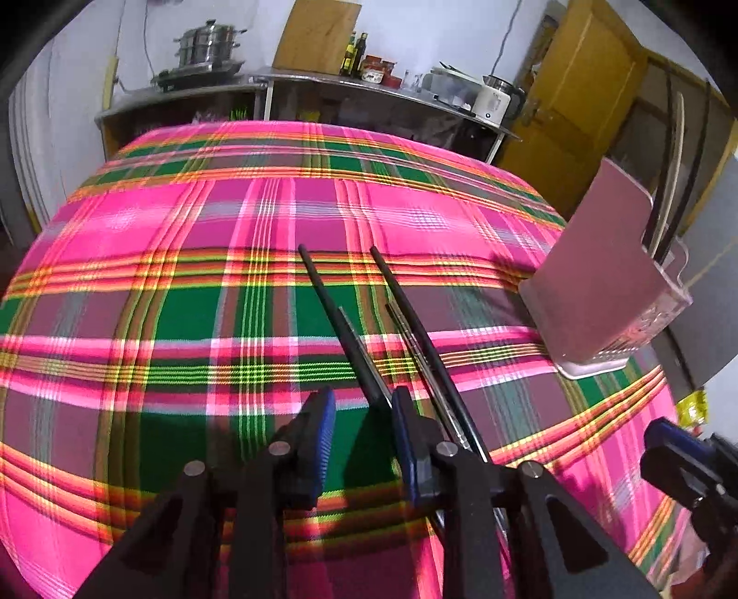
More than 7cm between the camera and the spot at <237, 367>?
yes
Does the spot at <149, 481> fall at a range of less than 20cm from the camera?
yes
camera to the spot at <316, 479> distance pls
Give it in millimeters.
Roughly 71mm.
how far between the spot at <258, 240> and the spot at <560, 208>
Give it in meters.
That's roughly 2.066m.
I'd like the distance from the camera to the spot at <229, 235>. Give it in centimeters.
About 17.1cm from the camera.
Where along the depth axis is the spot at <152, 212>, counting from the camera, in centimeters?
About 16.8cm.
